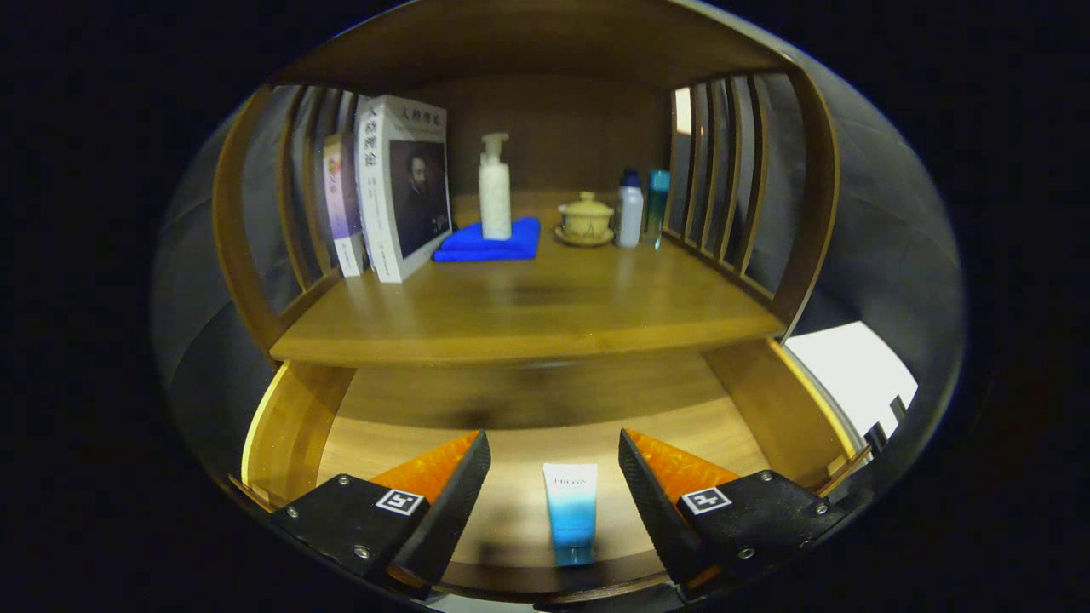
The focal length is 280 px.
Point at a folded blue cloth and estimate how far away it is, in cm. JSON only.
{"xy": [494, 249], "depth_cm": 34.5}
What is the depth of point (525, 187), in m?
0.436
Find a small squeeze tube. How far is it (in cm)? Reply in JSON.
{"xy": [570, 511], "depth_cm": 17.4}
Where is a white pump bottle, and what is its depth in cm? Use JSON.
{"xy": [495, 191], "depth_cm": 34.0}
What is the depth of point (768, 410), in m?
0.213
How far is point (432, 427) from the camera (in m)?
0.251
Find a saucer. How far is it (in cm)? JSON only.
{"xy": [585, 240], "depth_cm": 37.8}
